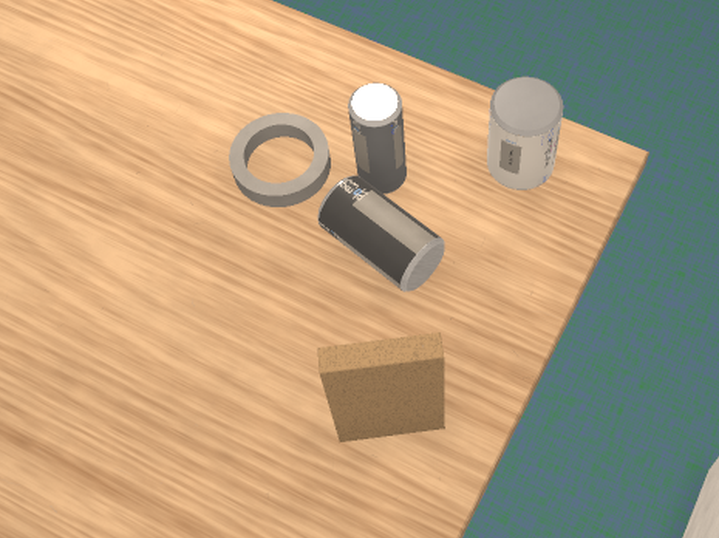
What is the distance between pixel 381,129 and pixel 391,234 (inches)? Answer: 4 inches
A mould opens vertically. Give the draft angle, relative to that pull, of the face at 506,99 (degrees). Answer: 90 deg
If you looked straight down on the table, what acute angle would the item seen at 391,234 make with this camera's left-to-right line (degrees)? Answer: 43 deg
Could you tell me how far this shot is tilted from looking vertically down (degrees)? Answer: 28 deg
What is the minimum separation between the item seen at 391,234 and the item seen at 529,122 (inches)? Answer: 4 inches
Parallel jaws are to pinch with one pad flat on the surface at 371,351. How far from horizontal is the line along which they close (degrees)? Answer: 90 deg
